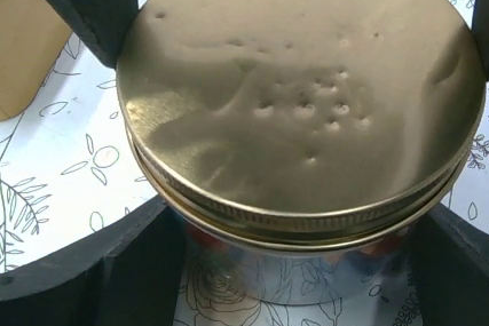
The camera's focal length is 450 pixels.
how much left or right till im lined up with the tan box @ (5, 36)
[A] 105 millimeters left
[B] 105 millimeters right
A
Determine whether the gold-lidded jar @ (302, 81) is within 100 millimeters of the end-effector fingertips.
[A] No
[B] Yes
B
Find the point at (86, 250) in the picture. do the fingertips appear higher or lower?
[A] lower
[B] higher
B
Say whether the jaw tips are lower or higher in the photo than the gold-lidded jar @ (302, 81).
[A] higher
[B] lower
B
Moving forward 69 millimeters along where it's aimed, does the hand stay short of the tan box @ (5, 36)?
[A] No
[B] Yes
A
